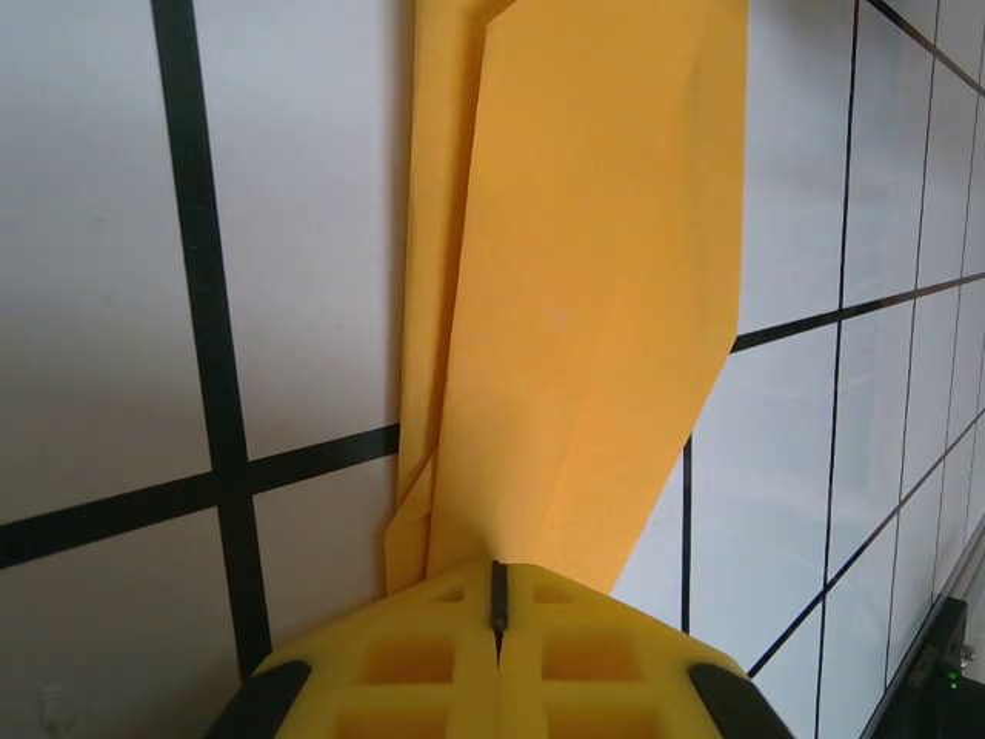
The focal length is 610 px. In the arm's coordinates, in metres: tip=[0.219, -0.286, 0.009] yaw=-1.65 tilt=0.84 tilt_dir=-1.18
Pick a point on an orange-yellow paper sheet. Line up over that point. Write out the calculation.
Orange-yellow paper sheet: at (576, 234)
Where the gripper would land: (482, 587)
Gap right in the image ≈ 0.016 m
Gap up in the image ≈ 0.055 m
Image right, in the arm's axes = (cos(yaw), sin(yaw)) = (cos(-1.65), sin(-1.65)) = (-0.079, -0.997)
Image up, in the arm's axes = (-sin(yaw), cos(yaw)) = (0.997, -0.079)
Move = gap right · image right + gap up · image up = 0.016 · (-0.079, -0.997) + 0.055 · (0.997, -0.079) = (0.054, -0.020) m
Target = tip + move = (0.219, -0.286) + (0.054, -0.020) = (0.273, -0.306) m
Distance to move = √(0.054² + (-0.020)²) = 0.058 m
Lined up before the move (within 0.02 m)? 0.058 ≥ 0.02, so no
